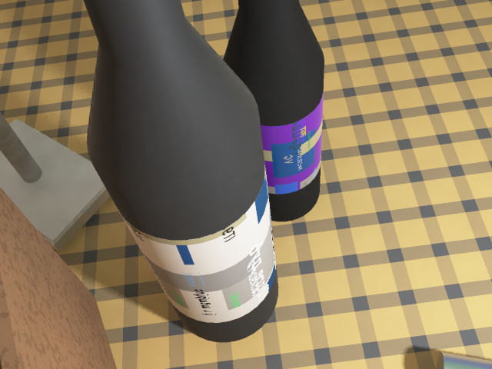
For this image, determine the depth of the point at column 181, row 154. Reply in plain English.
From the lens, the point at column 181, row 154 is about 20.6 centimetres away.

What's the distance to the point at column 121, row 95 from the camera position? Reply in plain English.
Along the camera's viewing axis, the point at column 121, row 95 is 19.4 centimetres out.

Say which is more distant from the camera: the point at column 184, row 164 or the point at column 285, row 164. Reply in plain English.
Between the point at column 184, row 164 and the point at column 285, row 164, the one lying at greater depth is the point at column 285, row 164.

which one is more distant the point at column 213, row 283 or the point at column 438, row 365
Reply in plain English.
Comparing the point at column 438, row 365 and the point at column 213, row 283, the more distant object is the point at column 438, row 365.

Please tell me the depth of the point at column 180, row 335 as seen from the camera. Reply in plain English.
The camera sees the point at column 180, row 335 at a depth of 37.6 centimetres.

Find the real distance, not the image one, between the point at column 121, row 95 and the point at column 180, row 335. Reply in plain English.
The segment joining the point at column 121, row 95 and the point at column 180, row 335 has a length of 22.7 centimetres.

